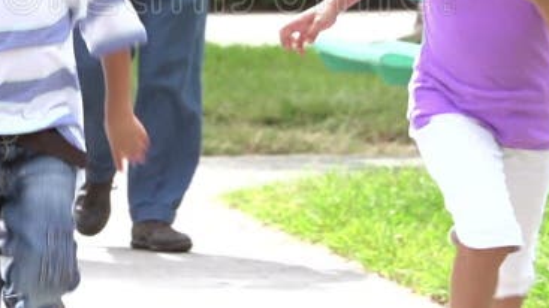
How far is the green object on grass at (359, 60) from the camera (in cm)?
1577.3
